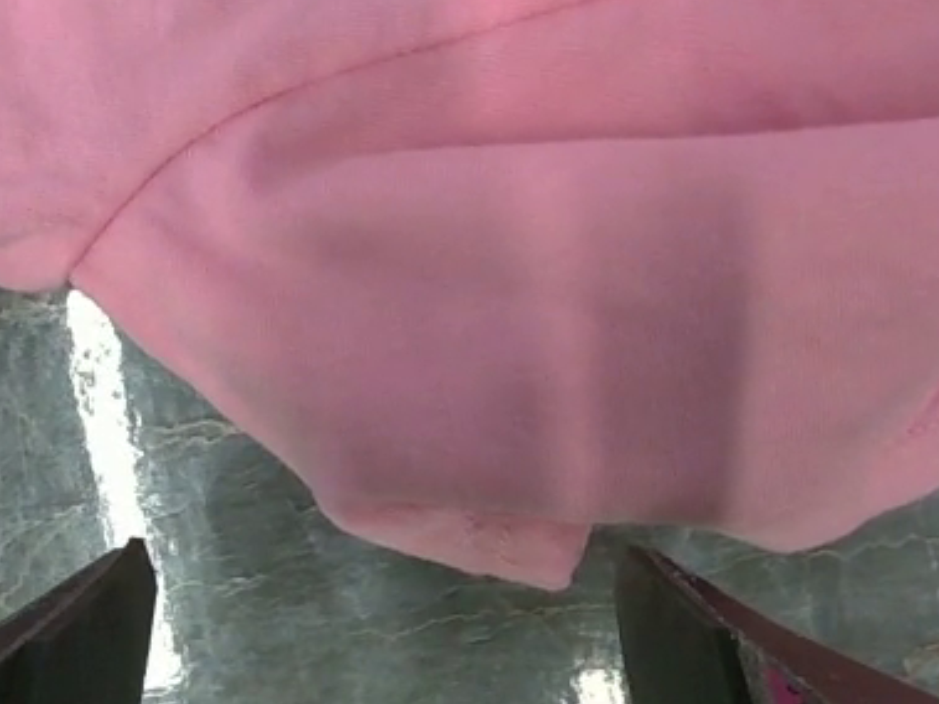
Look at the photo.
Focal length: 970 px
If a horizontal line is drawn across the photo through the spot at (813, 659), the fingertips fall above it.
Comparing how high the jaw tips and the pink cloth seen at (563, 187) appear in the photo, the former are lower.
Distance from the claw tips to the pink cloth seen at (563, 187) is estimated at 6.5 cm.
